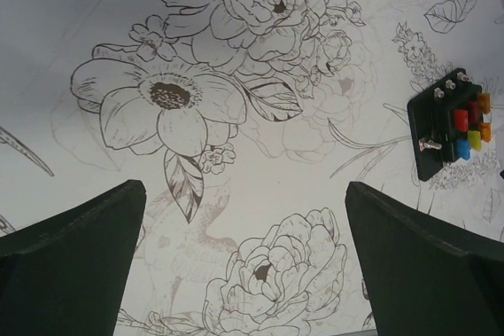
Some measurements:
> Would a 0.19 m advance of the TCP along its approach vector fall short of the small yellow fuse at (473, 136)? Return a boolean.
false
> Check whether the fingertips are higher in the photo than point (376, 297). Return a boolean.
true
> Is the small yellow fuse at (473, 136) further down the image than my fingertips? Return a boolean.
false
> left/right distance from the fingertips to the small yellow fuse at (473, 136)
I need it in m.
right: 0.201 m
